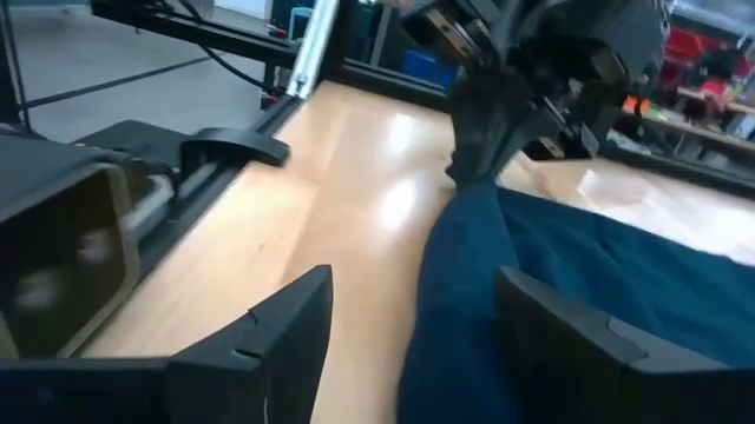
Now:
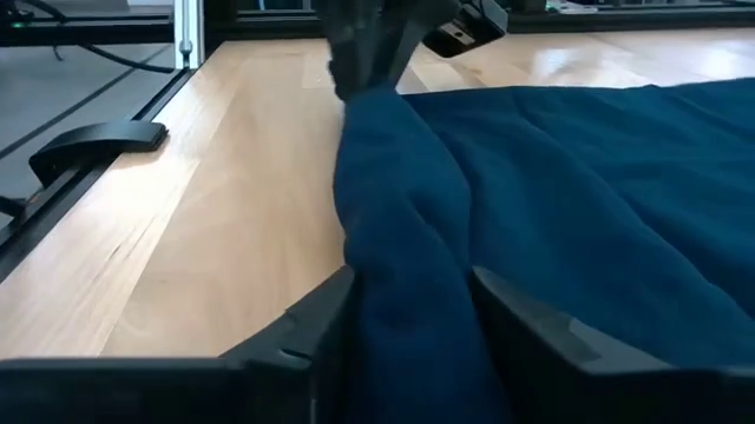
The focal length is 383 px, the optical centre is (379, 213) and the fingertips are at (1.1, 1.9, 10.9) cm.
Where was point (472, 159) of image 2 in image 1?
[549, 262]
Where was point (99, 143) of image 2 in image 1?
[238, 146]
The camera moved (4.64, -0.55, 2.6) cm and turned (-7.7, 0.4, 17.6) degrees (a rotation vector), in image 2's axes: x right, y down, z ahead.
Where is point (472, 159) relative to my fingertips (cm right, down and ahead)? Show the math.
Match in image 1: (549, 262)
Lens distortion: small
With the camera's turn undone = (549, 262) rotated by (7.7, -0.4, -17.6) degrees = (545, 158)
Shift in x = 545 - 472 = 73 px
Pixels from centre = 545 - 379 = 166 px
Depth = (focal length × move right - pixels from centre × move ahead) / shift = (383 × 4.64 - 166 × 2.6) / 73 = (1777.12 - 431.6) / 73 = 1345.52 / 73 = 18.4 cm
Right of the camera = (x - centre x) × depth / focal length = (472 - 379) × 18.4 / 383 = 4.5 cm
Down from the camera = (y - centre y) × depth / focal length = (159 - 213) × 18.4 / 383 = -2.6 cm
From the fingertips = (right, down, depth) - fingertips = (4.5, -2.6, 18.4) - (1.1, 1.9, 10.9) = (3.4, -4.5, 7.5) cm
Would closing now pinch that exact spot? no
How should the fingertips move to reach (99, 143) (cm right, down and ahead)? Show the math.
Match in image 1: (238, 146)
Lens distortion: small
With the camera's turn undone = (238, 146) rotated by (7.7, -0.4, -17.6) degrees = (209, 140)
Shift in x = 209 - 99 = 110 px
Pixels from centre = 209 - 379 = -170 px
Depth = (focal length × move right - pixels from centre × move ahead) / shift = (383 × 4.64 - (-170) × 2.6) / 110 = (1777.12 - (-442)) / 110 = 2219.12 / 110 = 20.2 cm
Right of the camera ≈ -15.0 cm
Down from the camera ≈ -3.8 cm
From the fingertips = (right, down, depth) - fingertips = (-15.0, -3.8, 20.2) - (1.1, 1.9, 10.9) = (-16.1, -5.7, 9.3) cm
Would closing now pinch that exact spot? no
